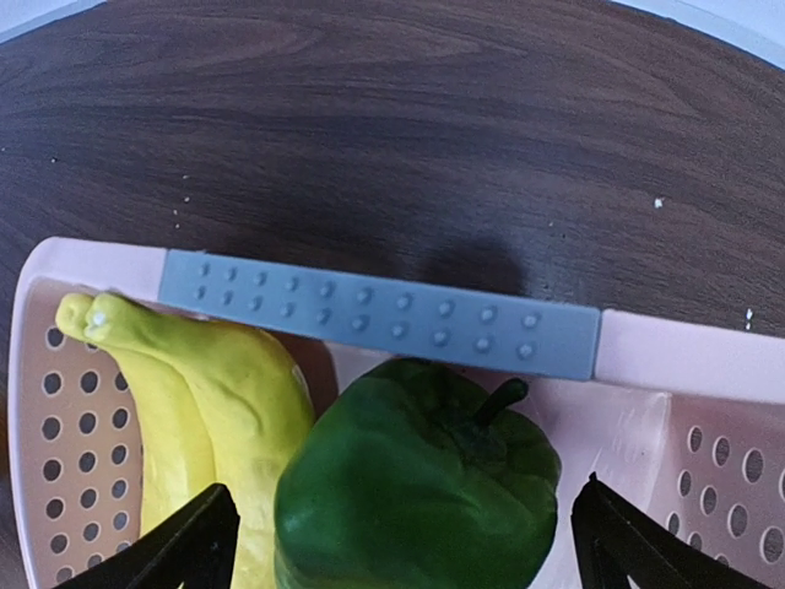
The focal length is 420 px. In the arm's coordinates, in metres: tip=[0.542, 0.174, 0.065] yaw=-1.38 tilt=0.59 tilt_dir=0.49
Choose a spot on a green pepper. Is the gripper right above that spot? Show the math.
Green pepper: pixel (418, 485)
Going straight down, the gripper lands at: (405, 515)
Gap right in the picture ≈ 0.007 m
Gap up in the picture ≈ 0.013 m
Picture right, in the arm's axes = (cos(yaw), sin(yaw)) = (cos(-1.38), sin(-1.38)) = (0.190, -0.982)
Picture up, in the arm's axes = (-sin(yaw), cos(yaw)) = (0.982, 0.190)
Move = gap right × picture right + gap up × picture up = 0.007 × (0.190, -0.982) + 0.013 × (0.982, 0.190) = (0.014, -0.004) m
Target = tip + move = (0.542, 0.174) + (0.014, -0.004) = (0.556, 0.170) m
Length of the move = √(0.014² + (-0.004)²) = 0.015 m
Lined up (within 0.02 m)? 0.015 < 0.02, so yes
